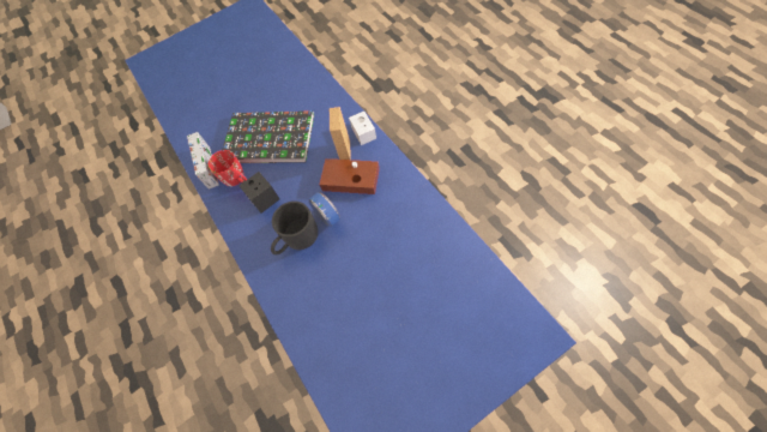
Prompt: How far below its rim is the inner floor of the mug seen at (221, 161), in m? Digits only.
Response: 0.069

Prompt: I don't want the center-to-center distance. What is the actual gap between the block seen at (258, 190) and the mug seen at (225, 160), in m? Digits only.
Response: 0.024

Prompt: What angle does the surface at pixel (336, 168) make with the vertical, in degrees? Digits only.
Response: 90

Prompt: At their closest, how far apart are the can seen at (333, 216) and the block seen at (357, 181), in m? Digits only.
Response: 0.037

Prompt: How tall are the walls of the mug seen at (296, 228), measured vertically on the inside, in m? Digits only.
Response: 0.076

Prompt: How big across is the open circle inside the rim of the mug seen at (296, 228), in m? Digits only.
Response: 0.083

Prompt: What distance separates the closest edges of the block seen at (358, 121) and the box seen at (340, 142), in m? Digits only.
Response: 0.022

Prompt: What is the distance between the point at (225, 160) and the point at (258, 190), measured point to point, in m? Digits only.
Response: 0.174

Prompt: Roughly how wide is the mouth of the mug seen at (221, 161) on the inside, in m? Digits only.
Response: 0.069

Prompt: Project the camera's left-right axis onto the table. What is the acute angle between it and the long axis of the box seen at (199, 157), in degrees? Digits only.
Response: 68

